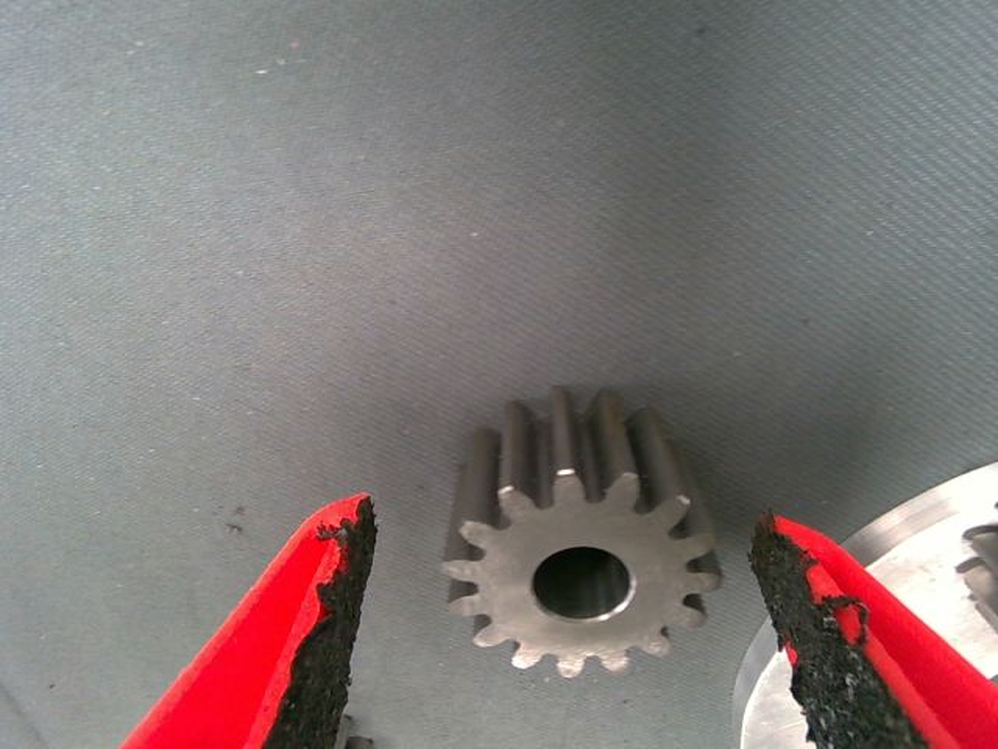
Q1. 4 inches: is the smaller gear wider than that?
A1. No

